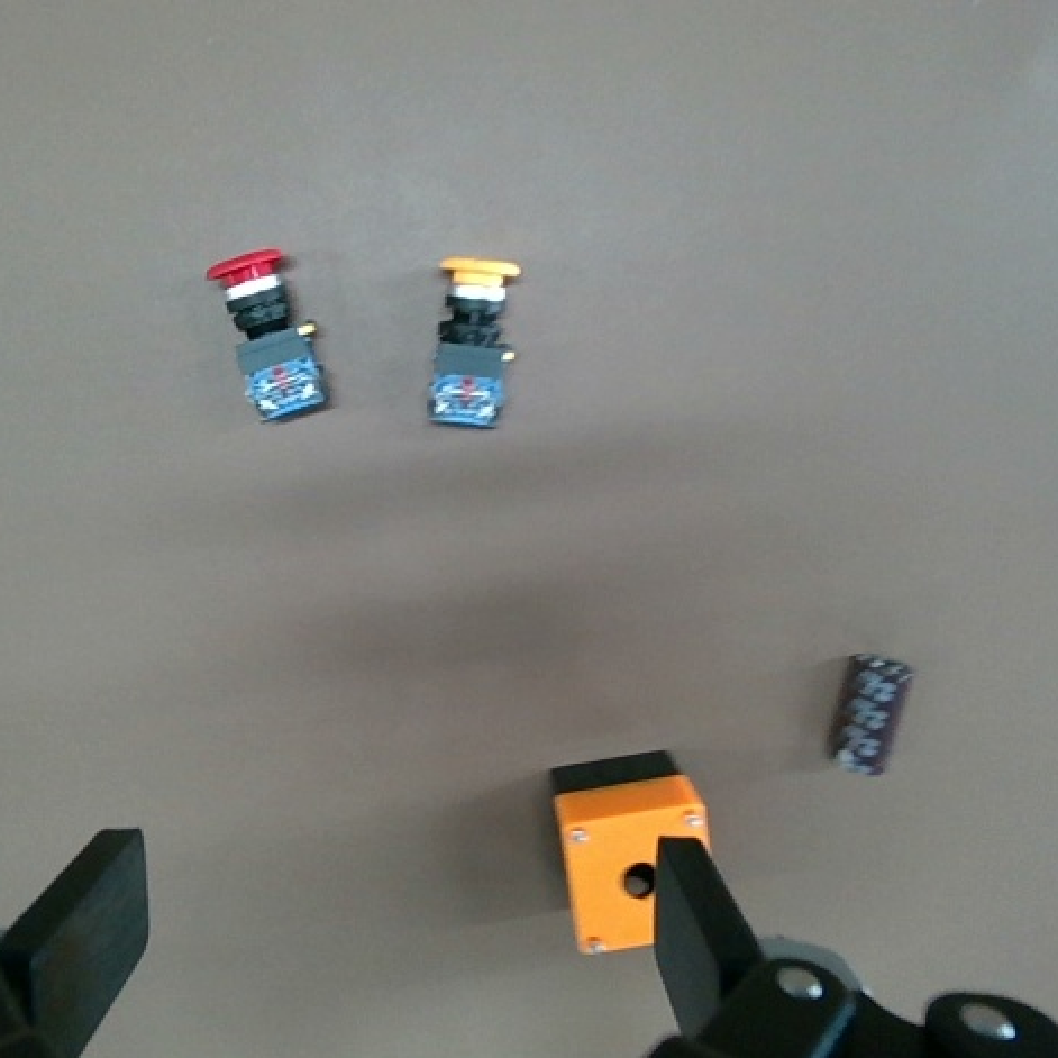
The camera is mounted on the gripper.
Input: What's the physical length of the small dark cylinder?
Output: 6.6 cm
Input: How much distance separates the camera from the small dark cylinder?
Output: 47.5 cm
